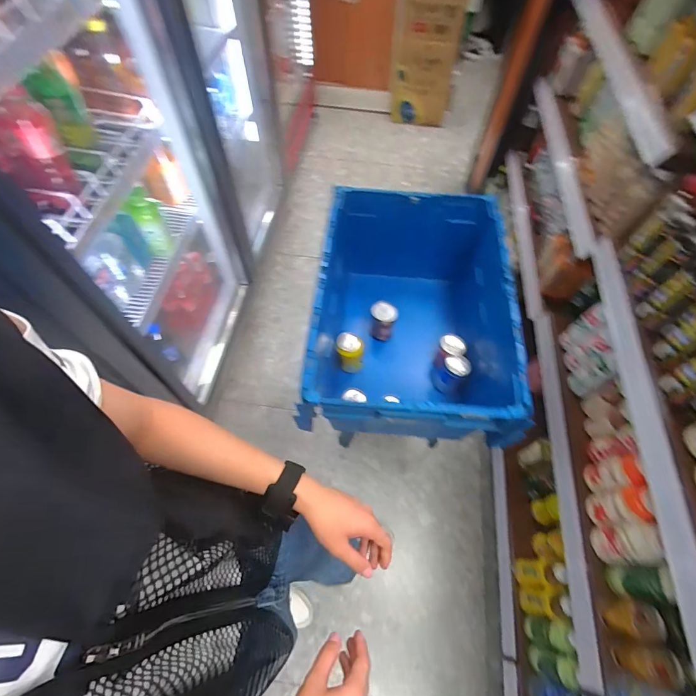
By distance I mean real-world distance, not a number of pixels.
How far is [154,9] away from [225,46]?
55.5cm

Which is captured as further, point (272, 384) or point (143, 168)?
point (272, 384)

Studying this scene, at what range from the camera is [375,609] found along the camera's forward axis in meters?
1.097

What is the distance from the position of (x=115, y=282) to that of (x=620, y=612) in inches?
54.24

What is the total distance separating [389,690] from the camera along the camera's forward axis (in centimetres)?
100.1

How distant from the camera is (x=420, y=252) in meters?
1.088

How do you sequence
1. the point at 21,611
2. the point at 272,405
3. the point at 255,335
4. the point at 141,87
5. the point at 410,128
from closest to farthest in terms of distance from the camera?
the point at 21,611 → the point at 141,87 → the point at 272,405 → the point at 255,335 → the point at 410,128

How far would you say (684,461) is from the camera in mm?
620

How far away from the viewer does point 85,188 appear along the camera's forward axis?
0.848 meters

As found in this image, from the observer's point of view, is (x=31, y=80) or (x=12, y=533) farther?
(x=31, y=80)

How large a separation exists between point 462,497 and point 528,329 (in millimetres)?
594

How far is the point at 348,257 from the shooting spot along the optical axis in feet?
3.709

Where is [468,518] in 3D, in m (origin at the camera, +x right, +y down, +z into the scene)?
(0.395, 0.559, 1.208)

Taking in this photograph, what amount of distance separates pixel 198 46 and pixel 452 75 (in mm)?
1418

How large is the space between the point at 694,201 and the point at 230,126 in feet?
5.470

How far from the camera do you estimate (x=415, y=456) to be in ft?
4.252

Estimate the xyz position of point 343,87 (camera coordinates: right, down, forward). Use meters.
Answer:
(-0.029, -1.593, 2.308)

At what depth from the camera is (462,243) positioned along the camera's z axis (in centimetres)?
102.9

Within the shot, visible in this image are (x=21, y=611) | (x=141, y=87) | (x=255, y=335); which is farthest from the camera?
(x=255, y=335)

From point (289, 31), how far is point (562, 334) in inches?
83.71

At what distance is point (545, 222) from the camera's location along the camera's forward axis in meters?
1.254

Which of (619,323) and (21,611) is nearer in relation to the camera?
(21,611)

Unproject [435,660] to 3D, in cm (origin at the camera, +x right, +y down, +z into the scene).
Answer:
(24.5, 88.0, 102.9)
